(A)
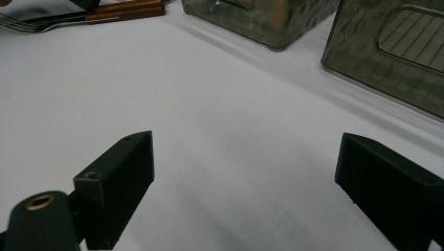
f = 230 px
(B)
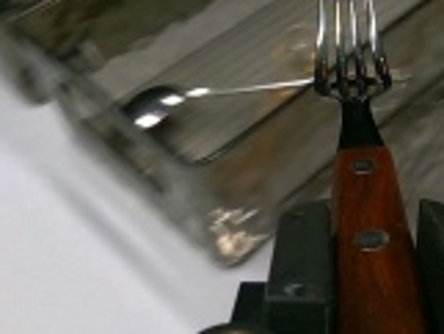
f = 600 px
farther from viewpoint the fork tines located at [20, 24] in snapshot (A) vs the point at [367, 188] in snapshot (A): The fork tines located at [20, 24] in snapshot (A)
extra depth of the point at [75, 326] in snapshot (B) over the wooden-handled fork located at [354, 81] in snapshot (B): 11 cm
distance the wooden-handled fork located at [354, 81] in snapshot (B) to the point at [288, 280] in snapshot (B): 11 cm
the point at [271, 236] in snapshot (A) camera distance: 12 cm
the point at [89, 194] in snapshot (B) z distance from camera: 34 cm
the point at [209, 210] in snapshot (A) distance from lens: 13 cm
